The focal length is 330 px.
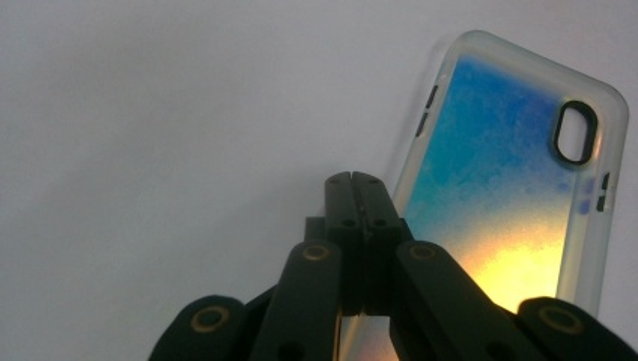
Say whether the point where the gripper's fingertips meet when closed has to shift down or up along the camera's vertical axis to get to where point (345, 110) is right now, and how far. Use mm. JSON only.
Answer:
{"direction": "up", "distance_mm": 34}

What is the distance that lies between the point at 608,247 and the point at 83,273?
187mm

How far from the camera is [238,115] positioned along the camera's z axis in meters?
0.118

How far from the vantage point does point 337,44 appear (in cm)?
13.2

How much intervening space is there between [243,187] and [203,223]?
0.057 feet

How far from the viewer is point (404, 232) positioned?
0.080 metres

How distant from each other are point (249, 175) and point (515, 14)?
142 mm

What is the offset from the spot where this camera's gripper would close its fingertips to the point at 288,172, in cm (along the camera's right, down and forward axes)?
(-2.1, -1.0, 0.2)

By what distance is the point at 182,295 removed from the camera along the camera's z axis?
101mm

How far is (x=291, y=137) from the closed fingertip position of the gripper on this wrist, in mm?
31

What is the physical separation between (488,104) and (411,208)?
57 millimetres

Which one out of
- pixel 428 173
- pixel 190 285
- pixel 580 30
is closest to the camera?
pixel 190 285

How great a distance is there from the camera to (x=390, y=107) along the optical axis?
0.128 m

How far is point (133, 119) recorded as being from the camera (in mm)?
112

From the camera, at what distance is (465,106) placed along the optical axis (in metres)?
0.132

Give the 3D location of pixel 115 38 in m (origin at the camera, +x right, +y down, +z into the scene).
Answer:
(-0.075, -0.052, 0.118)

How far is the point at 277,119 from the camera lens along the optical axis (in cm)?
12.0

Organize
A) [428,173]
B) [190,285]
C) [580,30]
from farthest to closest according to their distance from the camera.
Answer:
[580,30], [428,173], [190,285]

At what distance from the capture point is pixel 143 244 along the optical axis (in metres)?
0.102

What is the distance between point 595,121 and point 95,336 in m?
0.203

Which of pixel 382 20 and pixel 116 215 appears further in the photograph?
pixel 382 20

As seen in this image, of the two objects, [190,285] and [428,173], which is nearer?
[190,285]

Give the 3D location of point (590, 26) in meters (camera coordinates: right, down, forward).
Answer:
(0.129, -0.074, 0.155)

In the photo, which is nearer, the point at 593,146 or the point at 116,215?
the point at 116,215

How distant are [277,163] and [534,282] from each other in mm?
102

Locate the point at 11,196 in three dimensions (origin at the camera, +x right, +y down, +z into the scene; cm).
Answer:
(-9.5, 0.5, 10.0)

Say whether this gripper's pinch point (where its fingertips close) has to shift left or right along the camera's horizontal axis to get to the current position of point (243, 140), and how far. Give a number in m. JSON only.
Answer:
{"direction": "left", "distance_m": 0.037}
